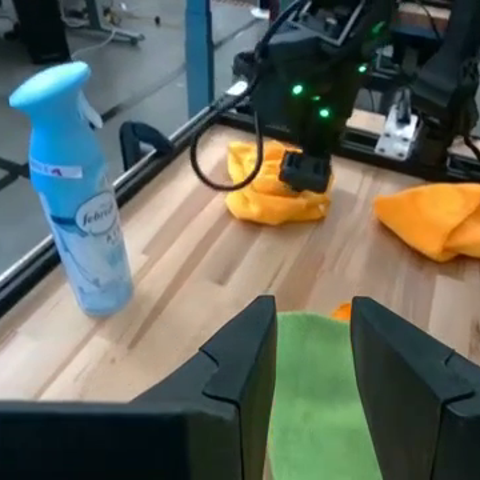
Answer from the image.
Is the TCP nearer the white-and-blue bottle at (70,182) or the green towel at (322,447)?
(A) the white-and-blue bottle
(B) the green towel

B

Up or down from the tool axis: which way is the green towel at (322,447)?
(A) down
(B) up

A

